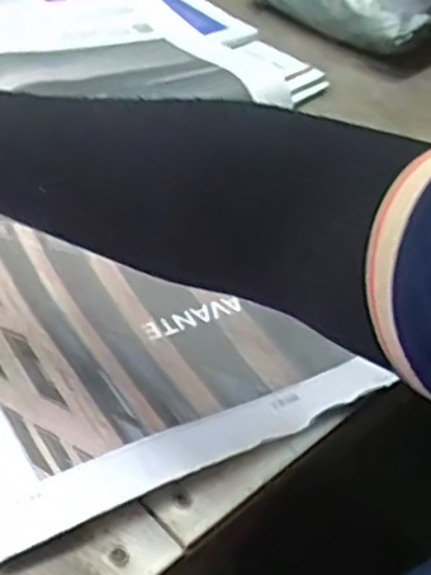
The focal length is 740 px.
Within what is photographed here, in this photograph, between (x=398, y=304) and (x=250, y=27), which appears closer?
(x=398, y=304)

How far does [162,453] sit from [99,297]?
0.437ft

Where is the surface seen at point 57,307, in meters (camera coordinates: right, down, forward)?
(-0.101, 0.013, 0.468)

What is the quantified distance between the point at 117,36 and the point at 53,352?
44.4cm

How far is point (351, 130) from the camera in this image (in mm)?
362

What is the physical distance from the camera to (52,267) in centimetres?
48.9

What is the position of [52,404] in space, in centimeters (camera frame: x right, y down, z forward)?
(-9.1, 6.5, 40.6)

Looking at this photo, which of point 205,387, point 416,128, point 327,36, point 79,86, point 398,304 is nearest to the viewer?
point 398,304

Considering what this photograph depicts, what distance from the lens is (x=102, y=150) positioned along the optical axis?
0.375 meters

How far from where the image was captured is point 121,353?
452 millimetres

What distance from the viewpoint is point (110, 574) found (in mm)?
355

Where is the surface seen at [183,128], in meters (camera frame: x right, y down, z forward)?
(-0.017, -0.077, 0.373)

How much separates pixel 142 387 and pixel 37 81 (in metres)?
0.333

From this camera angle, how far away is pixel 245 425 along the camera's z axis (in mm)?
427

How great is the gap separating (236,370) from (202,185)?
0.138 meters

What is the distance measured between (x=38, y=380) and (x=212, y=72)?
36.5 cm

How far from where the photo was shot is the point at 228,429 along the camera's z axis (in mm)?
421

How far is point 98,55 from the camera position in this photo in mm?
689

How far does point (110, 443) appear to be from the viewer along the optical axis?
39.4 centimetres

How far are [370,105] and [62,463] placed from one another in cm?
52.1

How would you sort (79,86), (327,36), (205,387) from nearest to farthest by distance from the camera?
1. (205,387)
2. (79,86)
3. (327,36)

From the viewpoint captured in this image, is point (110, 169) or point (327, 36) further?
point (327, 36)

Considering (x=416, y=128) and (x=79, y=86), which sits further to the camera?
(x=416, y=128)
